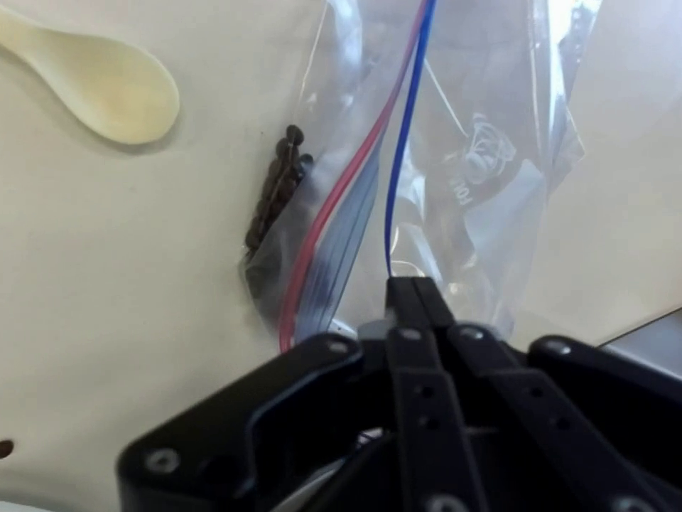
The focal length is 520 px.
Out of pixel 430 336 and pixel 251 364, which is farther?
pixel 251 364

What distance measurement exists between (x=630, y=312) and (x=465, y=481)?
48.8cm

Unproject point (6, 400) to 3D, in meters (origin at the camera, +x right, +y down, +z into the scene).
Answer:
(-0.138, 0.060, 0.209)

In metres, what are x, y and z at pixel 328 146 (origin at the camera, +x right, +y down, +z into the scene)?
(-0.007, -0.056, 0.266)

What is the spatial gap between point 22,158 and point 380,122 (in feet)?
0.54

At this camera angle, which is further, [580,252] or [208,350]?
[580,252]

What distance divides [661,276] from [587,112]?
0.710ft

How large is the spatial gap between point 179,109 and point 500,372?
0.18 meters

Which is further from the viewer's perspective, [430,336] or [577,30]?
[577,30]

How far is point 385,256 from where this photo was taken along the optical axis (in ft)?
1.00

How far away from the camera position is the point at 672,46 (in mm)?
413

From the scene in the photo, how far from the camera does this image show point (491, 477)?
0.282 feet

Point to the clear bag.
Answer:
(466, 193)

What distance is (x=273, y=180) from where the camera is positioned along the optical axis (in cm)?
25.2

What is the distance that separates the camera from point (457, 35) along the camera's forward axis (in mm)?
293

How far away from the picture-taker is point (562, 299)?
427 mm

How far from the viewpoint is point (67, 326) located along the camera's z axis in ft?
0.71

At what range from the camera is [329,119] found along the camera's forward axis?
0.26 metres
